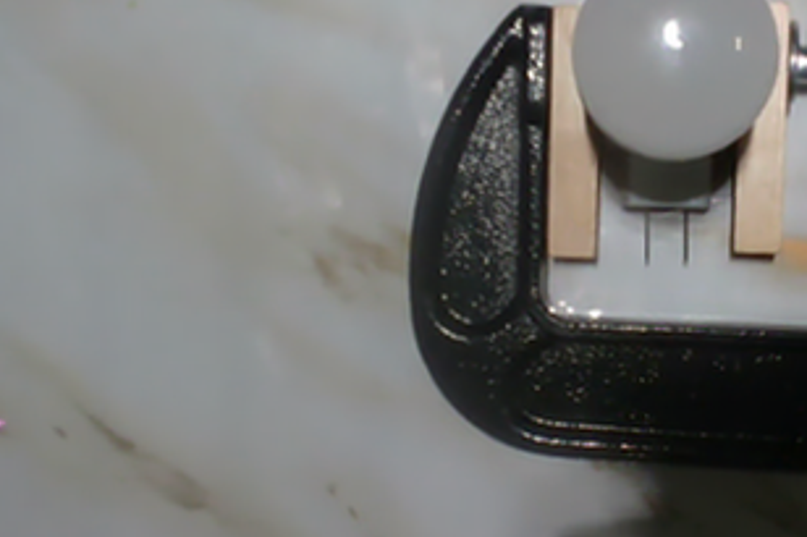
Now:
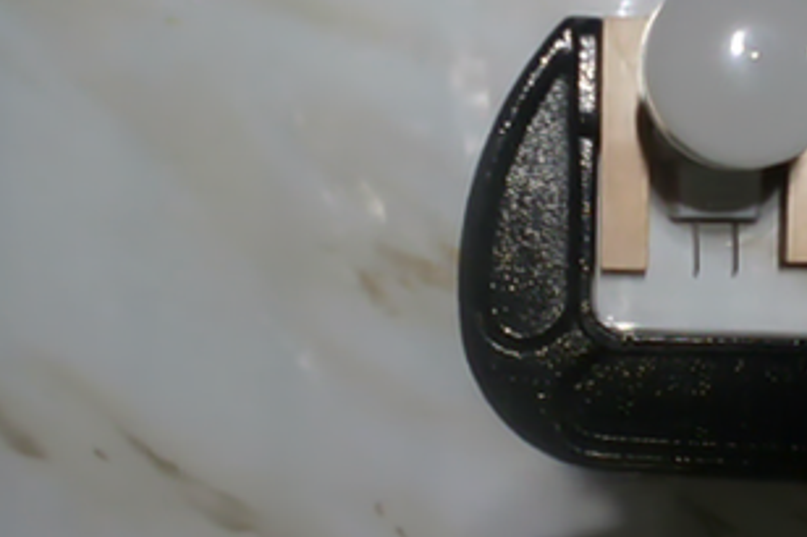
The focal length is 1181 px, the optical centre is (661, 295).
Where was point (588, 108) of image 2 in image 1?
[537, 97]
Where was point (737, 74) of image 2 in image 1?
[665, 66]
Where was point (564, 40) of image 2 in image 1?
[515, 28]
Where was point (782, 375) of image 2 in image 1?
[730, 365]
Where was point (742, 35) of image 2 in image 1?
[670, 27]
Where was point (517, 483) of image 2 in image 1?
[469, 467]
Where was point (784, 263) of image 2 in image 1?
[734, 253]
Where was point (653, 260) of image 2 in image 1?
[604, 248]
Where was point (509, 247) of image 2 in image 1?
[460, 234]
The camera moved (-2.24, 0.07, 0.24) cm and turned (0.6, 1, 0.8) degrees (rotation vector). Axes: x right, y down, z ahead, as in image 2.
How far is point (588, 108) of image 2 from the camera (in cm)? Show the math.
Same point in image 1: (537, 97)
Lens distortion: small
With the camera's turn undone = (537, 97) rotated by (-0.6, -1, -0.8) degrees = (514, 111)
Disparity in x = 514 - 588 = -74 px
Pixels from centre = 514 - 661 = -147 px
Depth = (focal length · move right - pixels from centre · move ahead) / disparity = (1181 · (-2.24) - (-147) · 0.24) / (-74) = (-2645.44 - (-35.28)) / (-74) = -2610.16 / (-74) = 35.3 cm
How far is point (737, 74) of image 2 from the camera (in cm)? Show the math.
Same point in image 1: (665, 66)
Lens distortion: small
With the camera's turn undone = (665, 66) rotated by (-0.6, -1, -0.8) degrees = (641, 79)
Disparity in x = 641 - 737 = -96 px
Pixels from centre = 641 - 661 = -20 px
Depth = (focal length · move right - pixels from centre · move ahead) / disparity = (1181 · (-2.24) - (-20) · 0.24) / (-96) = (-2645.44 - (-4.8)) / (-96) = -2640.64 / (-96) = 27.5 cm
